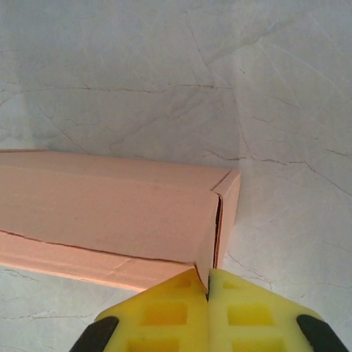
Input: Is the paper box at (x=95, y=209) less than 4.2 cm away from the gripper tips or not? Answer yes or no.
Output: no
